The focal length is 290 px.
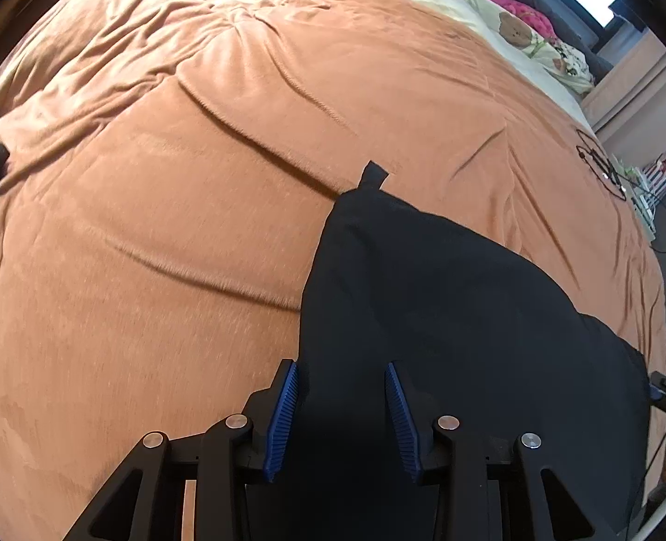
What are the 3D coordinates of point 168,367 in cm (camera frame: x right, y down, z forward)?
(-8.1, 4.6, 11.8)

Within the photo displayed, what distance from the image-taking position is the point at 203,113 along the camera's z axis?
192 millimetres

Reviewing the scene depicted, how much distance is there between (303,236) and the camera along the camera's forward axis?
165mm

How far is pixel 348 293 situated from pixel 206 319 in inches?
2.85

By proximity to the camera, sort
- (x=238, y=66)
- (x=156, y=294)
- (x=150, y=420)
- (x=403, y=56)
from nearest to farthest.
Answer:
1. (x=150, y=420)
2. (x=156, y=294)
3. (x=238, y=66)
4. (x=403, y=56)

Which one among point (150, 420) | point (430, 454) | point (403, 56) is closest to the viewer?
point (430, 454)

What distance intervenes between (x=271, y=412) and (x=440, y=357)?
0.308 feet

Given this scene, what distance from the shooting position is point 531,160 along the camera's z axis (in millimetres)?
284

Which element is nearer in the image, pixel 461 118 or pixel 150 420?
pixel 150 420

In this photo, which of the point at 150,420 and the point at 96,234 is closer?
the point at 150,420

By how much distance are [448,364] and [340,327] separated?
0.06 m

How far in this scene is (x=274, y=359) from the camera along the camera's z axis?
133 millimetres

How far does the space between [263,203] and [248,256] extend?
37 mm

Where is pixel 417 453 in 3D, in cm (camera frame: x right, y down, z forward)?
(2.2, 4.8, 6.2)

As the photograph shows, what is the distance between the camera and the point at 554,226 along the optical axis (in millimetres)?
252

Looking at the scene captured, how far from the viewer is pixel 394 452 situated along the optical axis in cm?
11.5

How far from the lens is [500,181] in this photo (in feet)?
0.80

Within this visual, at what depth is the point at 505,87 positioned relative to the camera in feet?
1.20

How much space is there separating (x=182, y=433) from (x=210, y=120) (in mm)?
214

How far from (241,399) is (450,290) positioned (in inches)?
4.84

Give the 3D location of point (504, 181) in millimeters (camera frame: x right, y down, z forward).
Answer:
(174, -95, 246)

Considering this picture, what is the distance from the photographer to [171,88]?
0.20 m
